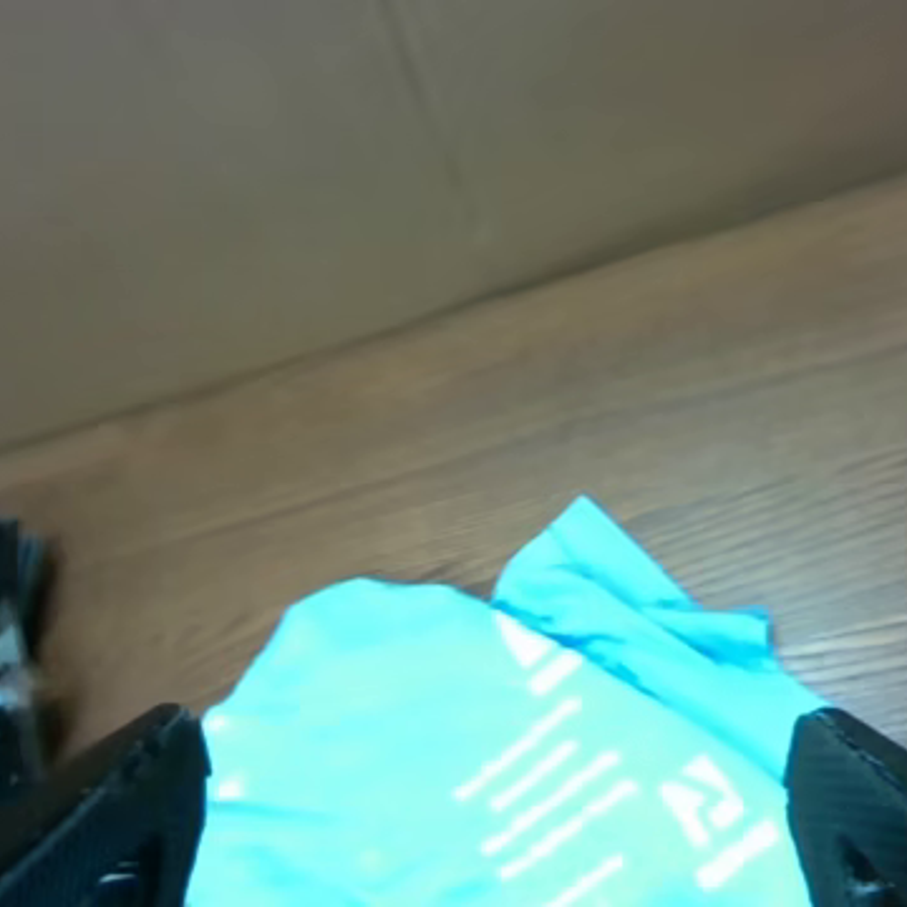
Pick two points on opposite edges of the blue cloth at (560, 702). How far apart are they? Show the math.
True size ≈ 44.0 cm
Edges: (225, 702), (820, 702)
Size in the image = 820 - 225 = 595 px
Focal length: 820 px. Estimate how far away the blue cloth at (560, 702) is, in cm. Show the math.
Depth = focal length · true size / size in the image = 820 · 44.0 / 595 = 60.6 cm
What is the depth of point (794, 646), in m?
0.543
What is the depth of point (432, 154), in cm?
61.4
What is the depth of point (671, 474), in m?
0.632
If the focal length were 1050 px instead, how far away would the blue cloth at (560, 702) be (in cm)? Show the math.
Depth = focal length · true size / size in the image = 1050 · 44.0 / 595 = 77.6 cm
